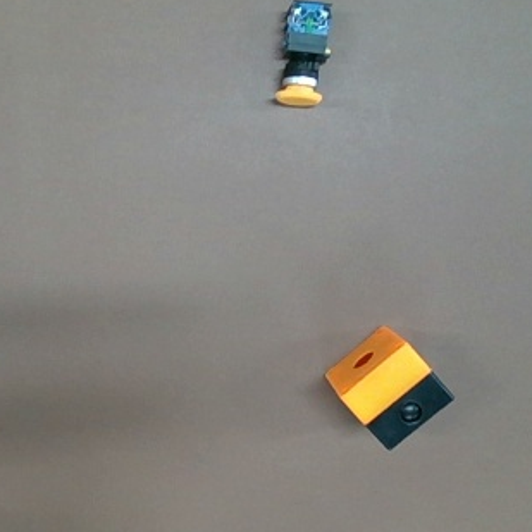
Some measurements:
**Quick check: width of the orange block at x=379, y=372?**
7.1 cm.

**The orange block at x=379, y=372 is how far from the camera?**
55.2 cm.

